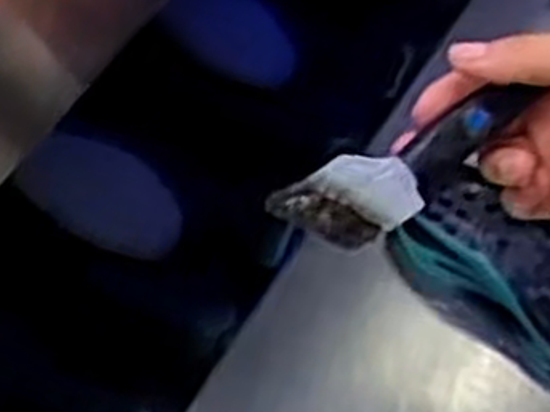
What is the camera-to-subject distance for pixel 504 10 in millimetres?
1034

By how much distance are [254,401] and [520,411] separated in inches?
6.21

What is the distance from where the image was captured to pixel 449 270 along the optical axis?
0.809 metres

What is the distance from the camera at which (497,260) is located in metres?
0.794

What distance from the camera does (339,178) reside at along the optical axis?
0.506 m

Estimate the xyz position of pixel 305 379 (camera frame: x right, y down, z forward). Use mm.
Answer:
(17, 104, 771)

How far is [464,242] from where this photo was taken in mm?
801

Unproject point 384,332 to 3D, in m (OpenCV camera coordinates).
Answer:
(0.066, 0.078, 0.800)

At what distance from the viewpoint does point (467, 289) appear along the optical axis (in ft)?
2.654

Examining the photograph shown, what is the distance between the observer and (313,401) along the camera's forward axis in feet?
2.500

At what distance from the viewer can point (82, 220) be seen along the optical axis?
0.871 m

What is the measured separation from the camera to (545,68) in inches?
19.65

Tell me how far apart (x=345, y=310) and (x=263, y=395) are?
0.083m

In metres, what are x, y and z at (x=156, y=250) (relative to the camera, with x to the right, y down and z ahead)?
(-0.084, 0.032, 0.898)

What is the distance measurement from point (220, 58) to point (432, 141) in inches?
19.84
